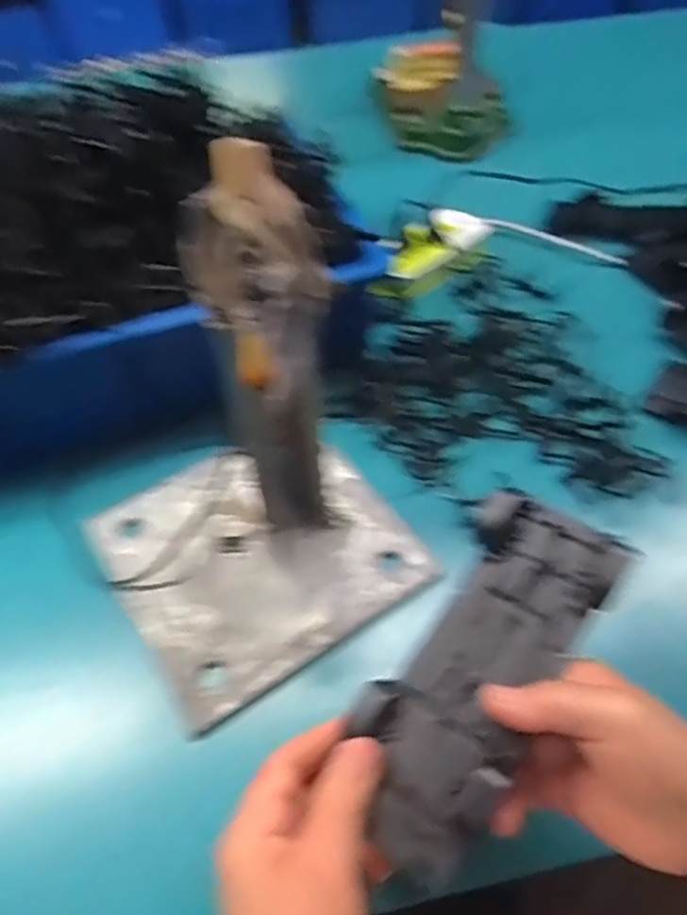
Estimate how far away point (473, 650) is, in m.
0.313
